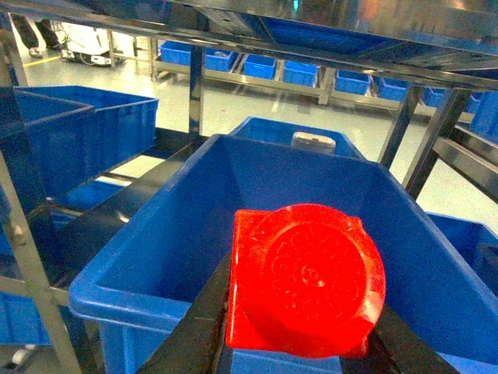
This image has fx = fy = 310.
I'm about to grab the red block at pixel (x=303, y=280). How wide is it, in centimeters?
It measures about 3.3 centimeters.
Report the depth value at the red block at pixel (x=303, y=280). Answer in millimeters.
It's about 64 millimeters away.
